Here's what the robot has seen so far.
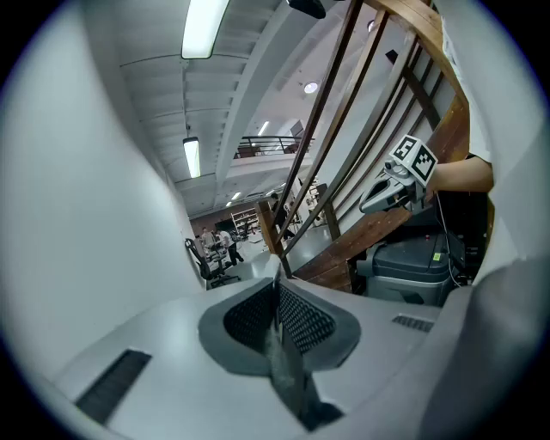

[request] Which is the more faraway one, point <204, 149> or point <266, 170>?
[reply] It's point <266, 170>.
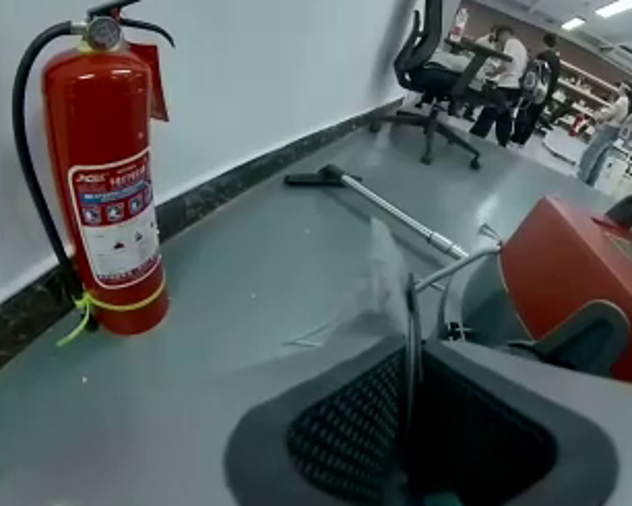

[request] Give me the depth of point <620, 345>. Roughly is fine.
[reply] 0.1 m or so.
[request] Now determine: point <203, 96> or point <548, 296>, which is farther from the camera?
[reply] I think point <203, 96>.
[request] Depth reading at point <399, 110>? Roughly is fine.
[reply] Looks like 1.8 m.
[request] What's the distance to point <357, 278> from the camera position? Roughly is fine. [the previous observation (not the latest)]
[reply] I'd estimate 1.0 m.
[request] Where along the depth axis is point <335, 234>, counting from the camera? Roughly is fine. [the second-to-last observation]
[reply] About 2.5 m from the camera.
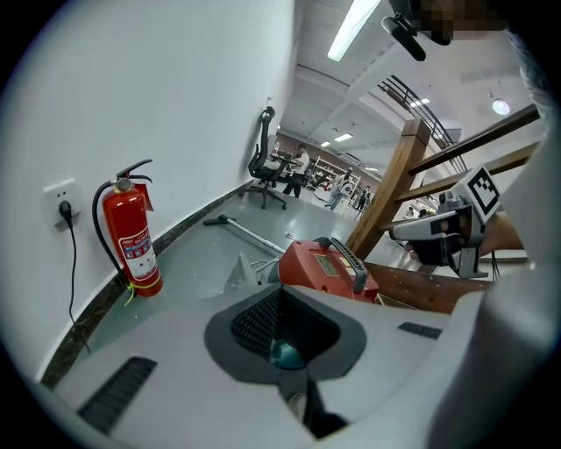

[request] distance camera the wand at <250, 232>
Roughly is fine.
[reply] Close to 0.9 m.
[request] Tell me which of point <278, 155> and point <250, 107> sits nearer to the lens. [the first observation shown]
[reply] I'd say point <250, 107>.
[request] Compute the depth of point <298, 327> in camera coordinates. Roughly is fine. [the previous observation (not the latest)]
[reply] Looks like 0.6 m.
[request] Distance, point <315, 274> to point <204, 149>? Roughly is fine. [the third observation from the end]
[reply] Roughly 2.7 m.
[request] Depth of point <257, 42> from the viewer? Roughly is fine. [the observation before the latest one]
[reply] I'd say 0.6 m.
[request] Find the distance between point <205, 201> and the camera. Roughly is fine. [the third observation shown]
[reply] Close to 0.9 m.
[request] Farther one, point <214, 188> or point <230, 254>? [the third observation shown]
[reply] Point <214, 188> is further away.
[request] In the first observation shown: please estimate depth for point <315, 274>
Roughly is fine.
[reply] Approximately 1.4 m.
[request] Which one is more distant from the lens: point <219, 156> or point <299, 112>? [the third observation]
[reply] Point <299, 112> is further away.
